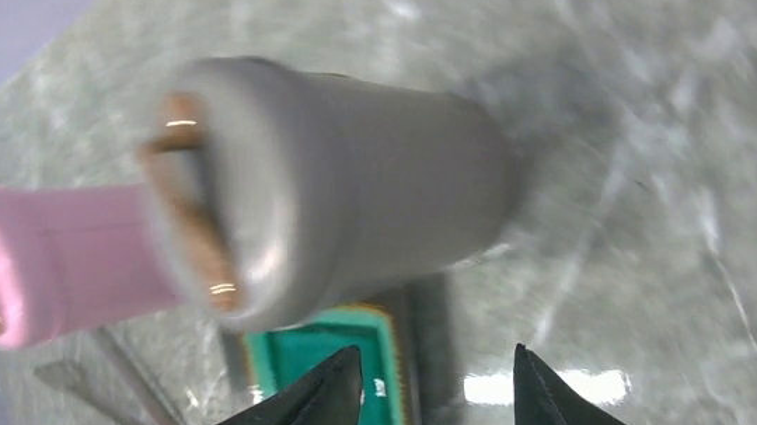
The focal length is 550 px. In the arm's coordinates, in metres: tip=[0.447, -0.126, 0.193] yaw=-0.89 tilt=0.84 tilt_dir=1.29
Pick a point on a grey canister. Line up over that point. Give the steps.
Grey canister: at (339, 188)
Going straight down, the gripper lands at: (625, 267)
Offset right in the picture ≈ -0.061 m
Offset up in the picture ≈ 0.043 m
Picture right, in the arm's axes = (cos(yaw), sin(yaw)) = (cos(-0.89), sin(-0.89)) = (0.629, -0.777)
Picture up, in the arm's axes = (-sin(yaw), cos(yaw)) = (0.777, 0.629)
Move = offset right * picture right + offset up * picture up = -0.061 * (0.629, -0.777) + 0.043 * (0.777, 0.629) = (-0.005, 0.074) m
Goal = tip + move = (0.447, -0.126) + (-0.005, 0.074) = (0.442, -0.052) m
Distance to move = sqrt((-0.005)^2 + 0.074^2) = 0.074 m
Lined up to begin with (within 0.02 m)? 0.074 >= 0.02, so no
